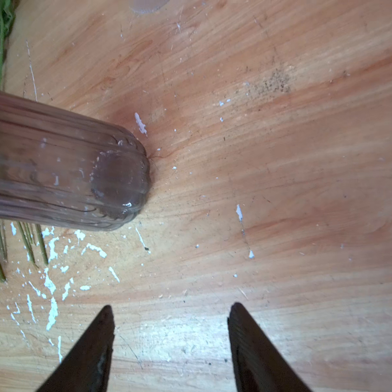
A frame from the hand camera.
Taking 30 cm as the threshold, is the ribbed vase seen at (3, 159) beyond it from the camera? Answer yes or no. no
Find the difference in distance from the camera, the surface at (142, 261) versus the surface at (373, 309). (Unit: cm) about 6.3 cm
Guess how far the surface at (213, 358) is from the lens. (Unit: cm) about 19.2 cm
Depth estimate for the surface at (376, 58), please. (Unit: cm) about 16.9 cm
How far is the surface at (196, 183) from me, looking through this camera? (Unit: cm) about 21.0 cm
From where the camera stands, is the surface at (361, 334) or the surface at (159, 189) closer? the surface at (361, 334)
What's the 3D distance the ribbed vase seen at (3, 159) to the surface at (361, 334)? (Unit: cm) about 24.5 cm
